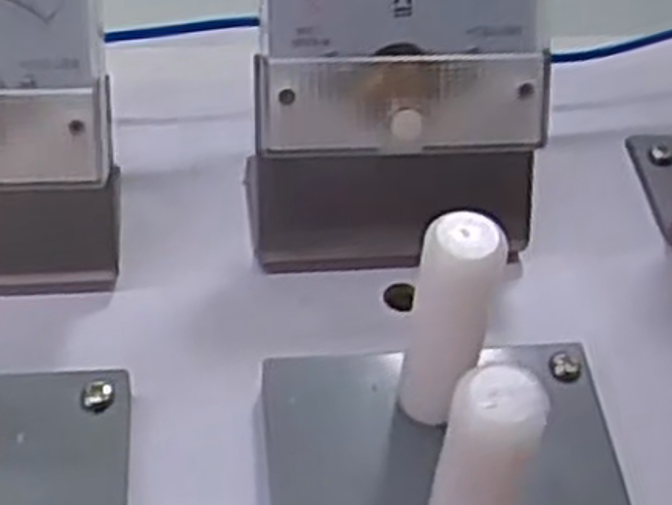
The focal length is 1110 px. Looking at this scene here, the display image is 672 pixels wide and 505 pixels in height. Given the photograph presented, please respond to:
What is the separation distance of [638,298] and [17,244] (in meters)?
0.160

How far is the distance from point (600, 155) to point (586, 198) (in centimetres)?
1.7

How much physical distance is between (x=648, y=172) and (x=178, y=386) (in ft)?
0.446

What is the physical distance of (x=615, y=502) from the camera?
22.4cm

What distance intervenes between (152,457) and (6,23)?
96 mm

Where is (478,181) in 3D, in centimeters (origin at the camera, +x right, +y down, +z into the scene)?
(3.5, -1.7, 27.2)

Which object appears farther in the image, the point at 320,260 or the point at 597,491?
the point at 320,260

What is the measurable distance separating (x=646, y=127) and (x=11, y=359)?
0.176 metres

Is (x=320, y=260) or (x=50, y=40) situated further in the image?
(x=320, y=260)

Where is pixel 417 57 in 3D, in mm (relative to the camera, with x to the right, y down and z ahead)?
(18, -43, 246)

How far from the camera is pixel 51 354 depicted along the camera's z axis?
0.248m

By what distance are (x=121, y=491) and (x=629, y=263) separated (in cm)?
13.4

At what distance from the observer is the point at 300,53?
244 mm

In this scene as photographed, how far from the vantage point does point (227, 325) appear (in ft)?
0.843

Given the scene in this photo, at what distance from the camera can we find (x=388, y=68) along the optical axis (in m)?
0.245

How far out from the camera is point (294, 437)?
230mm

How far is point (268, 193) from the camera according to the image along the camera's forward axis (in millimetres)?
256

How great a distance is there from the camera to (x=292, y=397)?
0.235 m

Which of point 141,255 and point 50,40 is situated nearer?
point 50,40

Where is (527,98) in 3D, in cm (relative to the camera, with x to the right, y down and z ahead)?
(4.3, -3.5, 24.8)

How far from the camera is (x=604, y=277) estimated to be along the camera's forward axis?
275 mm
